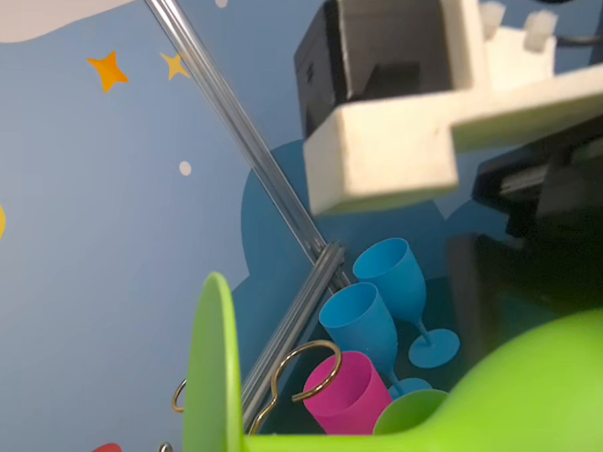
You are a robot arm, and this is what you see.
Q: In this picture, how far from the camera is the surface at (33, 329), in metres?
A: roughly 0.512 m
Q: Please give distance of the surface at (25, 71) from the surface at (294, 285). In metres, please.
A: roughly 0.603 m
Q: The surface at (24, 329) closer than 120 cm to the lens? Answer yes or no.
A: yes
